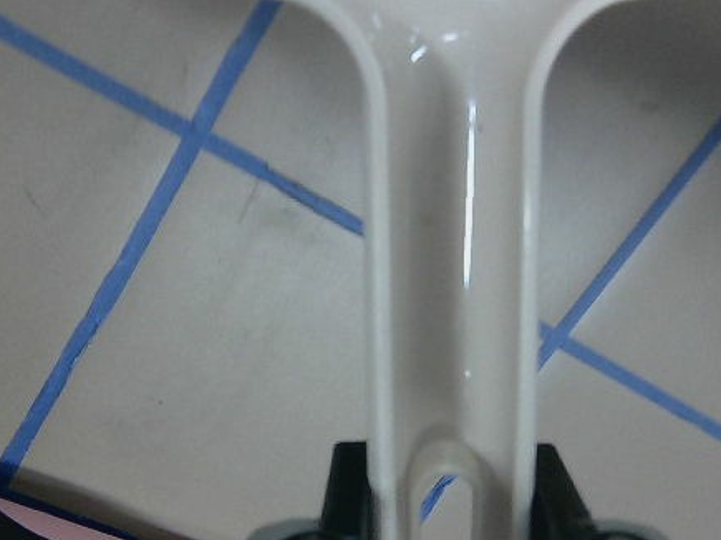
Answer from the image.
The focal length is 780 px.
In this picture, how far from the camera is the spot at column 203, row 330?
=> 16.8 inches
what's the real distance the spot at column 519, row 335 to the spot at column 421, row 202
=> 1.2 inches
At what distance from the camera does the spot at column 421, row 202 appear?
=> 5.6 inches
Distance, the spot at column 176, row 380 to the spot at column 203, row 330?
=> 1.3 inches
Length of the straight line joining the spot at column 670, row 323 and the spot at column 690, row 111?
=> 5.1 inches
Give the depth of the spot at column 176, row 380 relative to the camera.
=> 17.1 inches
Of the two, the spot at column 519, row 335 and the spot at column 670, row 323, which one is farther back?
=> The spot at column 670, row 323
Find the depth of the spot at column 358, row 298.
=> 17.1 inches
